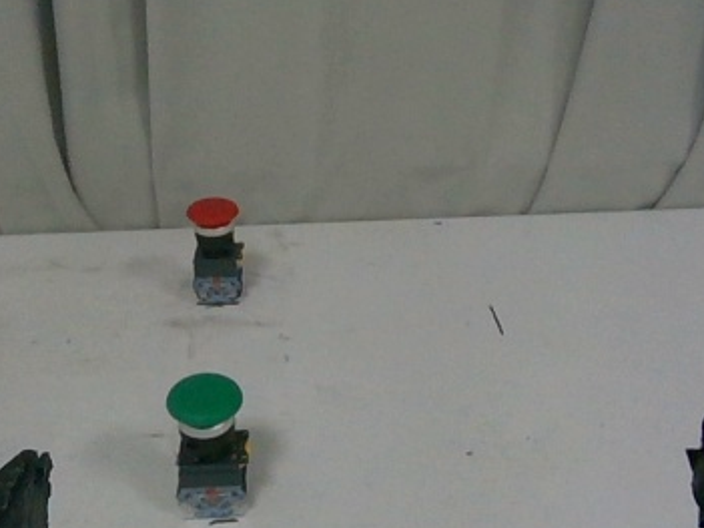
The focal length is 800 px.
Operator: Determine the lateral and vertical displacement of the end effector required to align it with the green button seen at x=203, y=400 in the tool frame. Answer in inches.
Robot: 1.8 inches to the left, then 7.3 inches down
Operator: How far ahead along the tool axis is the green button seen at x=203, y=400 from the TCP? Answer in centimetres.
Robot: Approximately 24.0 centimetres
